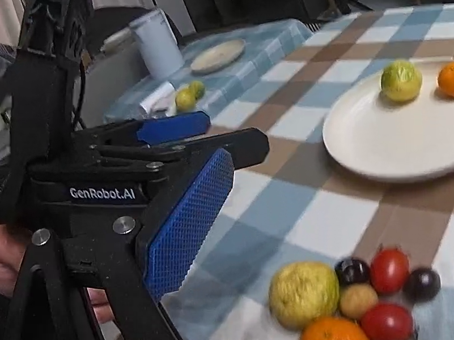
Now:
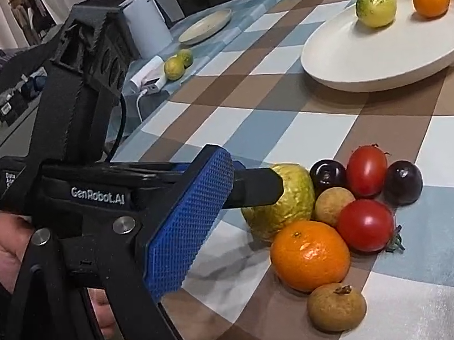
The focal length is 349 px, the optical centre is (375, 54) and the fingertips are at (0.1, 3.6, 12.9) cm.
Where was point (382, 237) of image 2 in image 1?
[402, 336]
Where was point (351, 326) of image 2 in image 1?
out of view
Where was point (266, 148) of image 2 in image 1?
[286, 225]
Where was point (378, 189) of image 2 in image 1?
[398, 288]
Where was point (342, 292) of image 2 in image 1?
out of view
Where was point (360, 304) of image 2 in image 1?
out of view
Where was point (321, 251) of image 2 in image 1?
out of view
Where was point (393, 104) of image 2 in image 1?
[414, 196]
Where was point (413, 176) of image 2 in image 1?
[433, 281]
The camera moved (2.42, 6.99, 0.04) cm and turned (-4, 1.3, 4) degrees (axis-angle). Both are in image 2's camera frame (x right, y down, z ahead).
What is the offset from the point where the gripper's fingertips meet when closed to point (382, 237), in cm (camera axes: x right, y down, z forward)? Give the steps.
In image 1: (402, 336)
Lens distortion: too large to triangulate
Estimated depth ≈ 20.1 cm
Right of the camera ≈ 0.4 cm
Down from the camera ≈ 11.7 cm
From the fingertips = (right, down, depth) - fingertips = (0.4, 11.7, 20.1) - (0.1, 3.6, 12.9) = (0.3, 8.1, 7.2) cm
If I closed now, would that point be between the fingertips? no
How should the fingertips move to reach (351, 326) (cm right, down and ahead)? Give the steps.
In image 1: out of view, so can't triangulate
Estimated depth ≈ 15.5 cm
Right of the camera ≈ -1.4 cm
Down from the camera ≈ 15.7 cm
From the fingertips = (right, down, depth) - fingertips = (-1.4, 15.7, 15.5) - (0.1, 3.6, 12.9) = (-1.5, 12.1, 2.6) cm
If I closed now, would that point be between the fingertips? no
